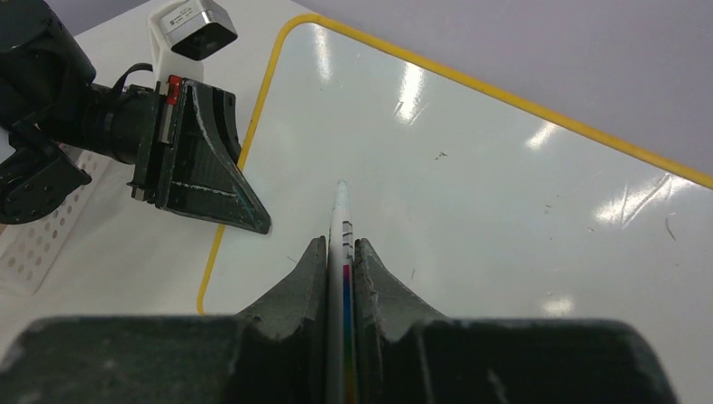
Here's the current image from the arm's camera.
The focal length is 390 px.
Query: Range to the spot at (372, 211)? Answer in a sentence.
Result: The estimated depth of the spot at (372, 211) from the camera is 274mm.
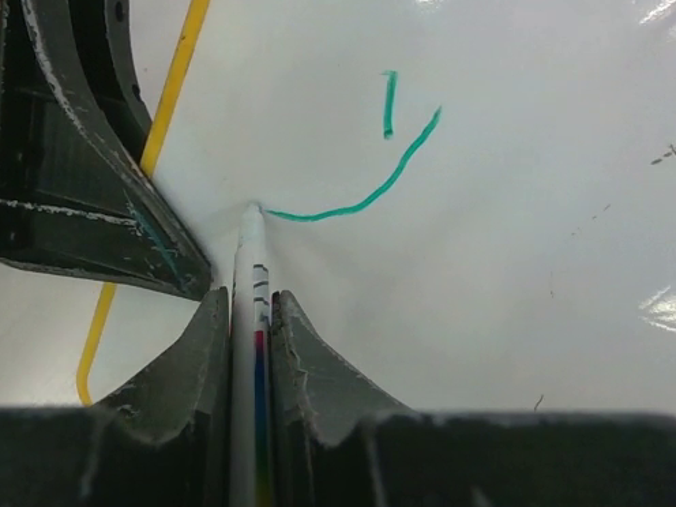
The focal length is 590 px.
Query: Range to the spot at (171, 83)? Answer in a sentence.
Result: The estimated depth of the spot at (171, 83) from the camera is 188mm.
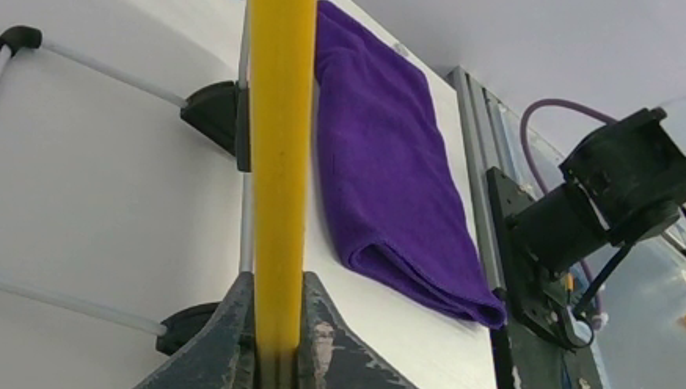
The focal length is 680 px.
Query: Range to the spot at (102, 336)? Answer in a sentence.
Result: The estimated depth of the spot at (102, 336) from the camera is 264mm.
